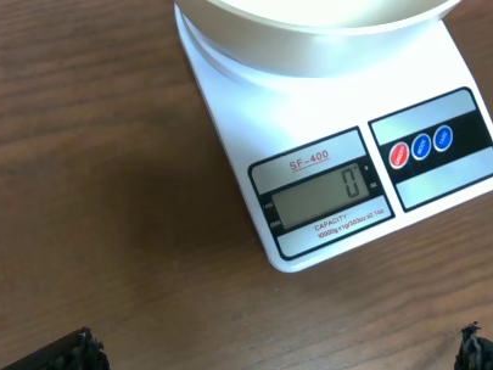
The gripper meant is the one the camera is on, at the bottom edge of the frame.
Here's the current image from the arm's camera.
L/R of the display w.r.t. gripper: right
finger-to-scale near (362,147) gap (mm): 152
